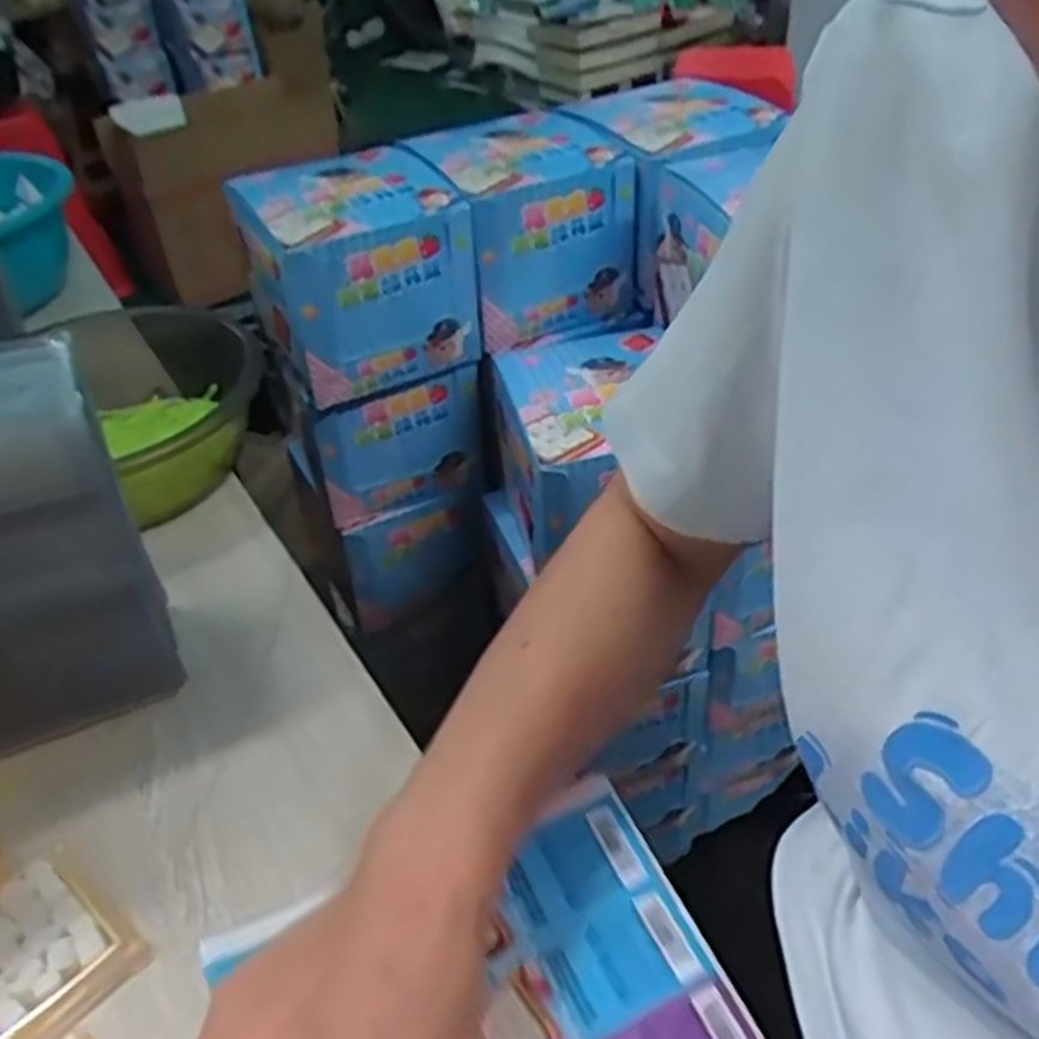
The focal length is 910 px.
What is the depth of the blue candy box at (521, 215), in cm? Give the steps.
Edges: (508, 116), (566, 330)
True size ≈ 18.9 cm
Apparent size = √((566 - 508)² + (330 - 116)²) = 222 px
Distance from the camera = focal length · true size / apparent size = 910 · 18.9 / 222 = 77.5 cm
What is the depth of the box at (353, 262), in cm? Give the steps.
Edges: (336, 156), (397, 386)
True size ≈ 19.0 cm
Apparent size = √((397 - 336)² + (386 - 156)²) = 238 px
Distance from the camera = focal length · true size / apparent size = 910 · 19.0 / 238 = 72.6 cm
